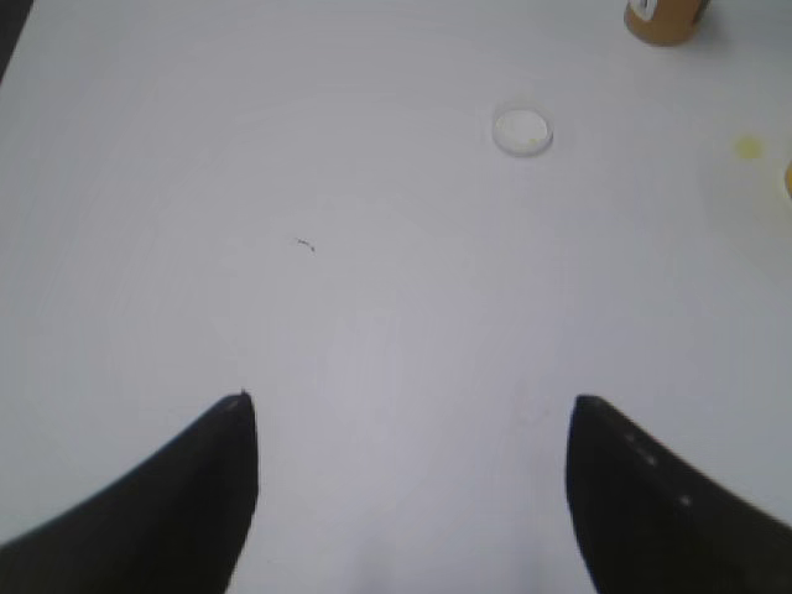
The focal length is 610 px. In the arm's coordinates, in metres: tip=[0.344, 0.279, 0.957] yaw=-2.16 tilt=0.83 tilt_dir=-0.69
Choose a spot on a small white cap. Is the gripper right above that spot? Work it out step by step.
Small white cap: pixel (521, 126)
Going straight down, the gripper lands at: (360, 526)
Error right in the image ≈ 0.096 m
Error up in the image ≈ 0.248 m
Image right, in the arm's axes = (cos(yaw), sin(yaw)) = (cos(-2.16), sin(-2.16)) = (-0.556, -0.831)
Image up, in the arm's axes = (-sin(yaw), cos(yaw)) = (0.831, -0.556)
Move = error right · image right + error up · image up = 0.096 · (-0.556, -0.831) + 0.248 · (0.831, -0.556) = (0.153, -0.218) m
Target = tip + move = (0.344, 0.279) + (0.153, -0.218) = (0.497, 0.061) m
Distance to move = √(0.153² + (-0.218)²) = 0.266 m
Lined up (within 0.02 m)? 0.266 ≥ 0.02, so no
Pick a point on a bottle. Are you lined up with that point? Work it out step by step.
Bottle: pixel (656, 21)
Going straight down, the gripper lands at: (360, 526)
Error right in the image ≈ 0.191 m
Error up in the image ≈ 0.330 m
Image right, in the arm's axes = (cos(yaw), sin(yaw)) = (cos(-2.16), sin(-2.16)) = (-0.556, -0.831)
Image up, in the arm's axes = (-sin(yaw), cos(yaw)) = (0.831, -0.556)
Move = error right · image right + error up · image up = 0.191 · (-0.556, -0.831) + 0.330 · (0.831, -0.556) = (0.168, -0.342) m
Target = tip + move = (0.344, 0.279) + (0.168, -0.342) = (0.512, -0.063) m
Distance to move = √(0.168² + (-0.342)²) = 0.381 m
Lined up (within 0.02 m)? 0.381 ≥ 0.02, so no
